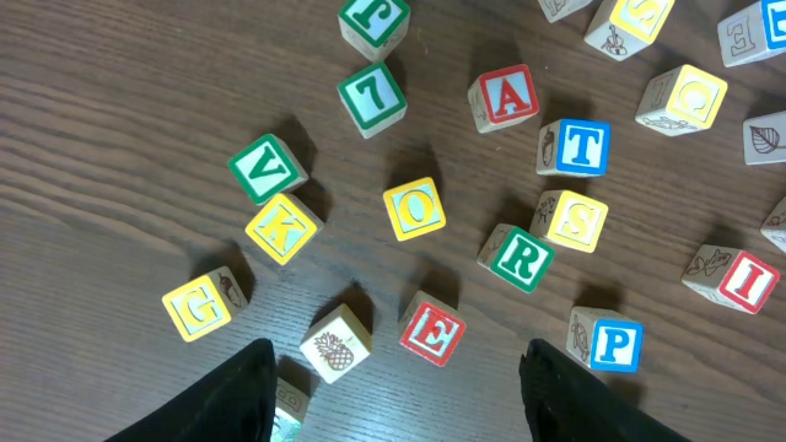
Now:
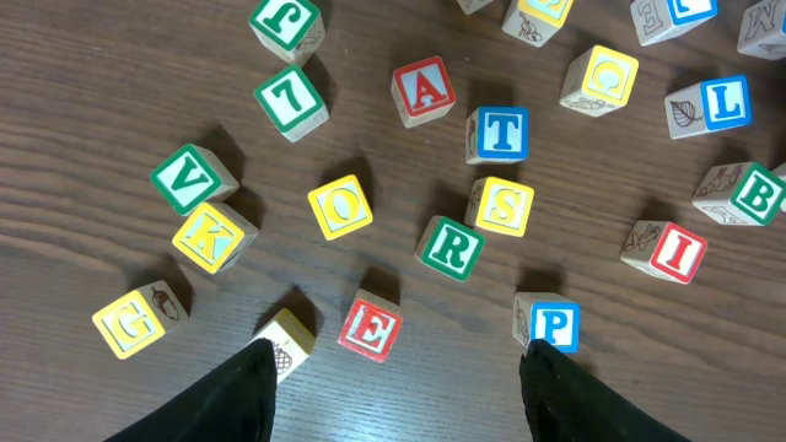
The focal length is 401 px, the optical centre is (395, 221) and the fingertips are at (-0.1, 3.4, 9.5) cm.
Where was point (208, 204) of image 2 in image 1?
[283, 195]
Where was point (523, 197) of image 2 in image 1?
[597, 213]
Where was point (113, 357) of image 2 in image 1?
[177, 339]
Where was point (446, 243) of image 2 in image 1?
[516, 253]
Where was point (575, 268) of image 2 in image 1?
[635, 287]
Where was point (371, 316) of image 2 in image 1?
[436, 320]
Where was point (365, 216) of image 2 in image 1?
[438, 220]
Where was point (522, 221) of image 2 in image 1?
[593, 237]
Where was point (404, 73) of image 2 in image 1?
[489, 78]
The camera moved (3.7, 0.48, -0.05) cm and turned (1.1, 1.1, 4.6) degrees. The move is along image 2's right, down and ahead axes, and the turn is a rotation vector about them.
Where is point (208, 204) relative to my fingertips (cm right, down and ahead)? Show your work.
Match in image 1: (283, 195)
Lens distortion: small
With the camera's turn undone = (283, 195) rotated by (-1.1, -1.1, -4.6) degrees = (273, 212)
Shift in x = 273 − 208 = 65 px
Pixels from centre = 273 − 395 = -122 px
Depth = (focal length × move right − pixels from centre × move ahead) ÷ shift = (401 × 3.7 − (-122) × (-0.05)) ÷ 65 = (1483.7 − 6.1) ÷ 65 = 1477.6 ÷ 65 = 22.7 cm
Right of the camera ≈ -10.7 cm
Down from the camera ≈ -1.0 cm
From the fingertips = (right, down, depth) − fingertips = (-10.7, -1.0, 22.7) − (-0.1, 3.4, 9.5) = (-10.6, -4.4, 13.2) cm
Between the fingers? no
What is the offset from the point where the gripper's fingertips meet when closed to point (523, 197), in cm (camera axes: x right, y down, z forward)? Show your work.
Match in image 1: (597, 213)
Lens distortion: small
With the camera's turn undone = (597, 213) rotated by (-1.1, -1.1, -4.6) degrees = (586, 205)
Shift in x = 586 − 523 = 63 px
Pixels from centre = 586 − 395 = 191 px
Depth = (focal length × move right − pixels from centre × move ahead) ÷ shift = (401 × 3.7 − 191 × (-0.05)) ÷ 63 = (1483.7 − (-9.55)) ÷ 63 = 1493.25 ÷ 63 = 23.7 cm
Right of the camera = (x − centre x) × depth ÷ focal length = (523 − 395) × 23.7 ÷ 401 = 7.6 cm
Down from the camera = (y − centre y) × depth ÷ focal length = (197 − 221) × 23.7 ÷ 401 = -1.4 cm
From the fingertips = (right, down, depth) − fingertips = (7.6, -1.4, 23.7) − (-0.1, 3.4, 9.5) = (7.7, -4.8, 14.2) cm
Between the fingers? no
